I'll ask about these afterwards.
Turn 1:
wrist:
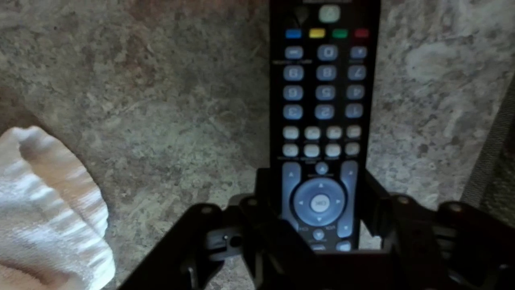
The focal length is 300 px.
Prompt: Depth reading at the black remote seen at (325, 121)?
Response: 13.7 cm

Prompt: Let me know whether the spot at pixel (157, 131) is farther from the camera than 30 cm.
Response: No

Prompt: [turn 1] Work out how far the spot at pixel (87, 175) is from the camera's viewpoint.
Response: 18.6 cm

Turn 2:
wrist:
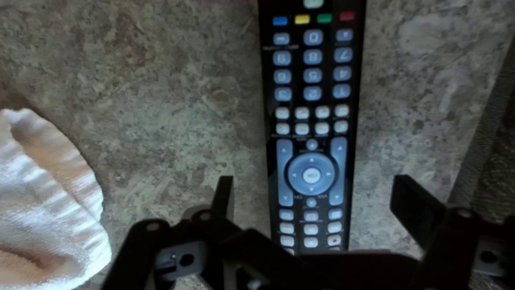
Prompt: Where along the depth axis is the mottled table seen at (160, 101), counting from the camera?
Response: 17.2 cm

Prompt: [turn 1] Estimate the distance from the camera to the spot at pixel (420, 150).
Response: 17.4 cm

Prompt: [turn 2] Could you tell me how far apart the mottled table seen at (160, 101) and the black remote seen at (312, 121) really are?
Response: 8.8 cm

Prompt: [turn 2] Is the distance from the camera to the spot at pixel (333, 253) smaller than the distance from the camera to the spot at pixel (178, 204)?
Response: Yes

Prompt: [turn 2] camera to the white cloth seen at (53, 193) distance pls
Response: 16.8 cm

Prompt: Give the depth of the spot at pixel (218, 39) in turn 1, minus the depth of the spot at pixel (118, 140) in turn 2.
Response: -2.8 cm

